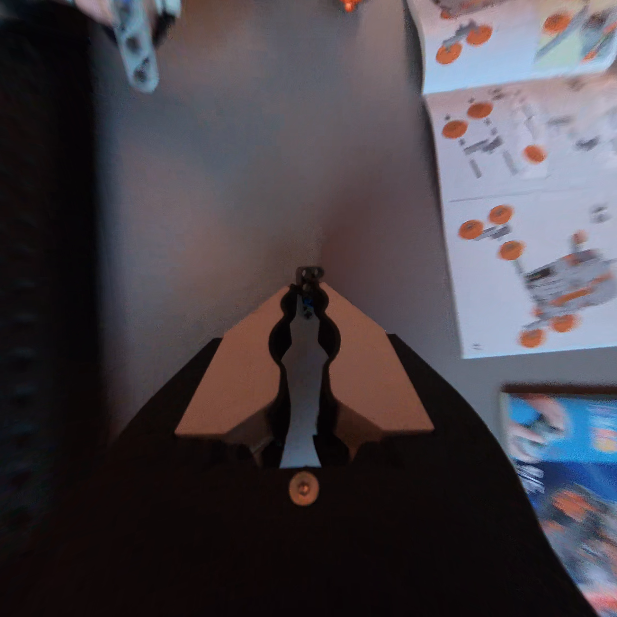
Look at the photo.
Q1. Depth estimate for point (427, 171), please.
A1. 177mm

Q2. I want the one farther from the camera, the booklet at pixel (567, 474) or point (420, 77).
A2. point (420, 77)

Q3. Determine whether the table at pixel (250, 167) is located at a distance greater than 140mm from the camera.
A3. yes

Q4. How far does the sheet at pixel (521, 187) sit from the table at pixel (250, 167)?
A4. 183mm

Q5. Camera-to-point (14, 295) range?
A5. 161mm

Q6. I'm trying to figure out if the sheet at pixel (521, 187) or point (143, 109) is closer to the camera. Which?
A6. the sheet at pixel (521, 187)

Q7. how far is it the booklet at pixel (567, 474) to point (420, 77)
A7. 272mm

